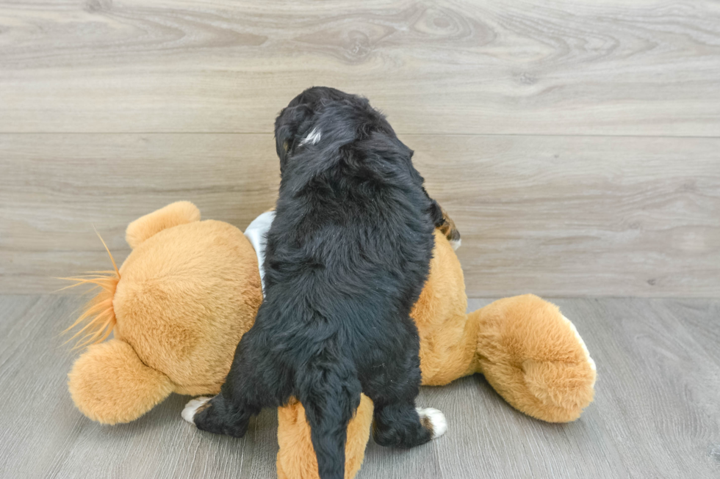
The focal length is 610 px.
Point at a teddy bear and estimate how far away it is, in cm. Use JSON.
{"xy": [225, 297], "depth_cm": 58.3}
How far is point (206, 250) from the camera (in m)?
0.599
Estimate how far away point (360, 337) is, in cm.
50.0
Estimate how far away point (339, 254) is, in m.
0.510
